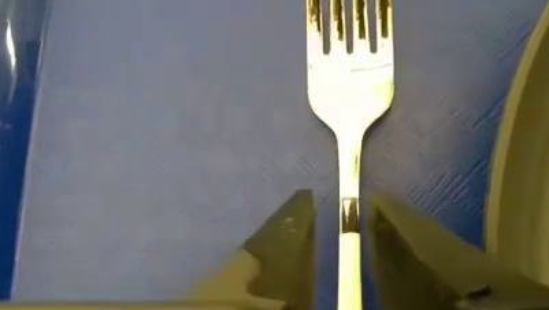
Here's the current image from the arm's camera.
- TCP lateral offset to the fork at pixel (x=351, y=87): Right: 0.5cm.
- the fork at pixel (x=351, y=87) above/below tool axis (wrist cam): Up: 2.6cm.
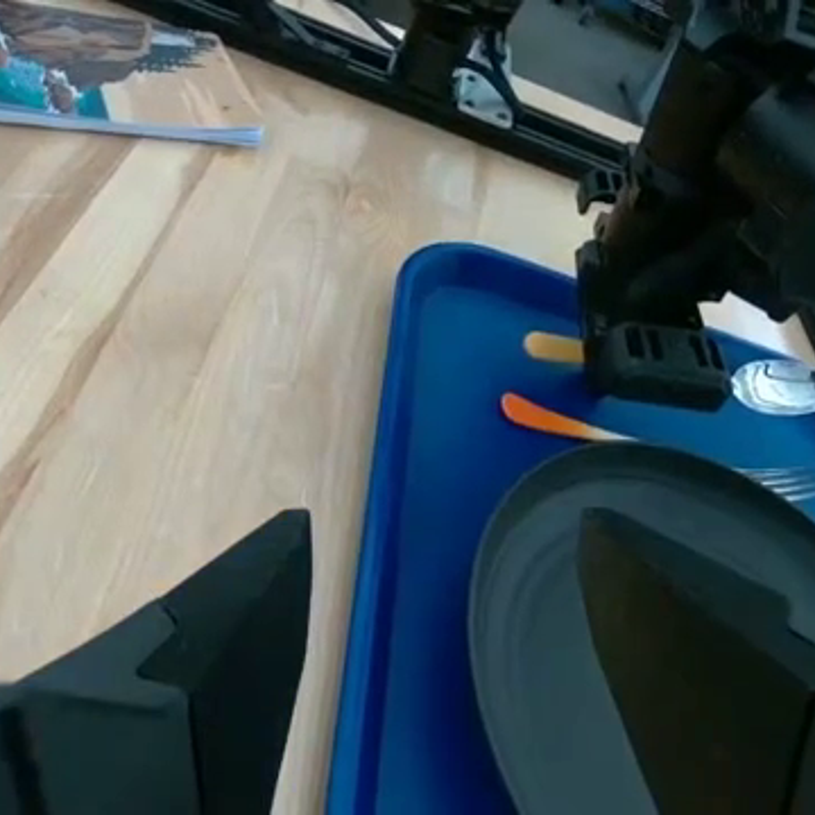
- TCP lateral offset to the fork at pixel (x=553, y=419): Right: 9.1cm.
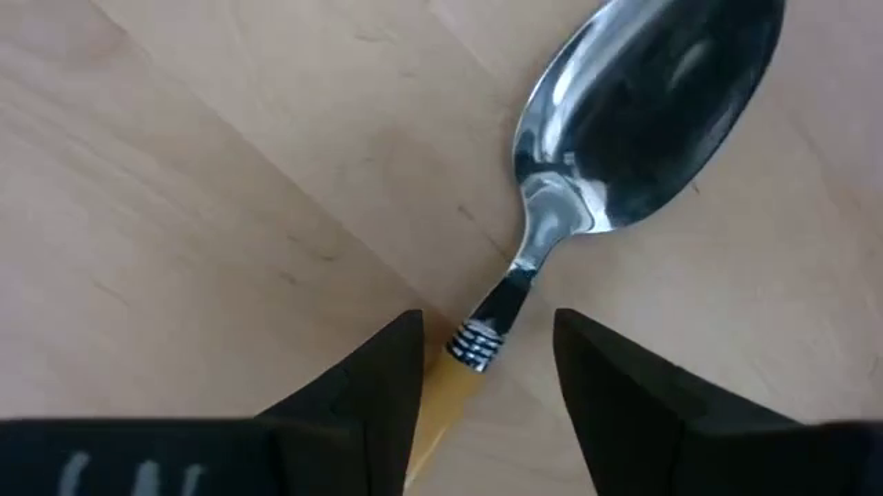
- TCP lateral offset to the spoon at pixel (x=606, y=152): Right: 2.6cm.
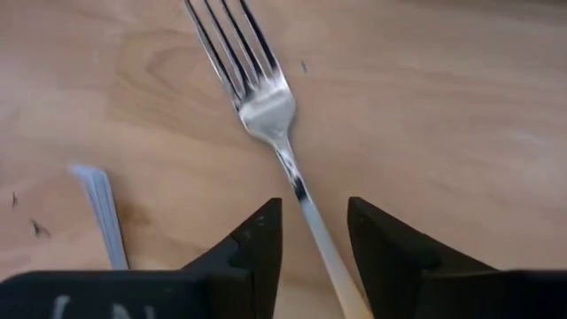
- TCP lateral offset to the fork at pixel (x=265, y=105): Left: 1.9cm.
